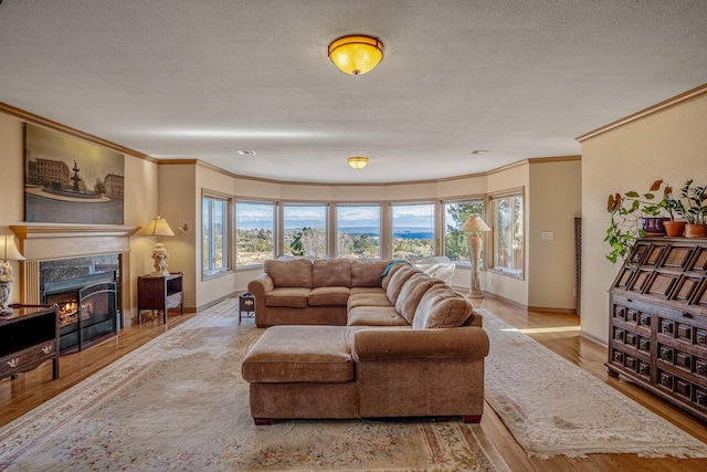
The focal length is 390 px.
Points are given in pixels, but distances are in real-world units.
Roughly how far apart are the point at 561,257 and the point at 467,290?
7.60 feet

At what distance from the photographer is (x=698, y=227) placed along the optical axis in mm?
3080

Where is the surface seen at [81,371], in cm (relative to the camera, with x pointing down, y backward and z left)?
(129, -373, 258)

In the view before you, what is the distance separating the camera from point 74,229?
450 cm

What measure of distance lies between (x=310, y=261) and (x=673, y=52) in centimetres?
479

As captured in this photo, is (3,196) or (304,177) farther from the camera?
(304,177)

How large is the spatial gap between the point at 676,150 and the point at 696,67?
955mm

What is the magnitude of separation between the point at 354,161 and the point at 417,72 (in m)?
3.07

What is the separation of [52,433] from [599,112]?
5.23 metres

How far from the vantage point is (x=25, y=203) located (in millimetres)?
3924

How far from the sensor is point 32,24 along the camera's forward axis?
2201mm

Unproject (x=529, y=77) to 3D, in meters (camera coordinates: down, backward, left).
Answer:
(-1.20, -3.00, -1.34)

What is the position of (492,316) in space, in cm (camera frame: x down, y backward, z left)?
(123, -600, -211)

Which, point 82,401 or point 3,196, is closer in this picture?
point 82,401

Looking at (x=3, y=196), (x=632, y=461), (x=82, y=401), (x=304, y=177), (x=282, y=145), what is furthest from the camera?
(x=304, y=177)

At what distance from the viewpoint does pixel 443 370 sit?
272 centimetres

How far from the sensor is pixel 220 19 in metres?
2.16

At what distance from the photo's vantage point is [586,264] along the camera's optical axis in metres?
4.89

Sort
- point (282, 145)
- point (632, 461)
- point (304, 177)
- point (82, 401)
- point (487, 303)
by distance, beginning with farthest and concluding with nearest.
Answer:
1. point (304, 177)
2. point (487, 303)
3. point (282, 145)
4. point (82, 401)
5. point (632, 461)

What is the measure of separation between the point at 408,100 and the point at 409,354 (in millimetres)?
2186

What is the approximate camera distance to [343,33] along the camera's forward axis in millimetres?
2324

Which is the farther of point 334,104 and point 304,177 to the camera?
point 304,177

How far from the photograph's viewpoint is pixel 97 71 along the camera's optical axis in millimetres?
2850
